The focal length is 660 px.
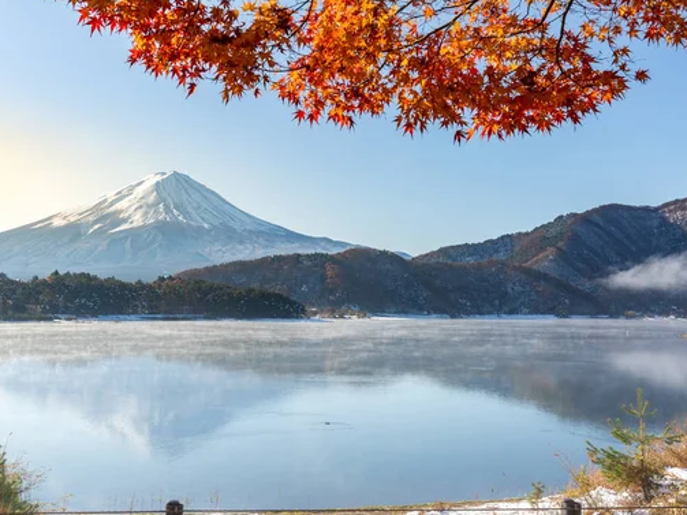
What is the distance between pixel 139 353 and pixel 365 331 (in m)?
33.2

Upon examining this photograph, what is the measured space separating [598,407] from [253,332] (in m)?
40.4

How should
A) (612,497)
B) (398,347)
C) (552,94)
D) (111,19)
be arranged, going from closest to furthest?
1. (111,19)
2. (552,94)
3. (612,497)
4. (398,347)

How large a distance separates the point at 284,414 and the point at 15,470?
278 inches

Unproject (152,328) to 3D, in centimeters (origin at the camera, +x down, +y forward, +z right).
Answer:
(658, 6078, -1772)

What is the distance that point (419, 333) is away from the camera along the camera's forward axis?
57.6 meters

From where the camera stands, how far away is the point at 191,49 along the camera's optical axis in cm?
557

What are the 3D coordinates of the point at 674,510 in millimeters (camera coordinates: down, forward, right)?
(2545, 6766, 3326)

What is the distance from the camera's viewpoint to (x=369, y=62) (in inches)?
248

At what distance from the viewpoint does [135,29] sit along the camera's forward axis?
5.50 m

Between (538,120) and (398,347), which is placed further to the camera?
(398,347)

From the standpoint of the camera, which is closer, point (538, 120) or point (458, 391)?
point (538, 120)

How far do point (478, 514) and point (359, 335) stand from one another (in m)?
46.6

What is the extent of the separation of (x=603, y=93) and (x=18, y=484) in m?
6.88

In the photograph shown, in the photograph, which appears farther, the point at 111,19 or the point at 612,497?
the point at 612,497

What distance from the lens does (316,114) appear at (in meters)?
6.71

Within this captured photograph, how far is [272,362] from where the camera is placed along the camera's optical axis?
2811 centimetres

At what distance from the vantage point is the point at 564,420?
15.7m

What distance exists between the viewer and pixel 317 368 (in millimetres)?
26391

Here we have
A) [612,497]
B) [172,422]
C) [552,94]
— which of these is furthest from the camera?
[172,422]

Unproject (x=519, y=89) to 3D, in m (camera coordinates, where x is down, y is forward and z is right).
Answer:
(-1.55, 6.16, 1.63)

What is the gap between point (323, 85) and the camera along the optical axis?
21.4ft

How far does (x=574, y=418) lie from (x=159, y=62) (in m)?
13.5
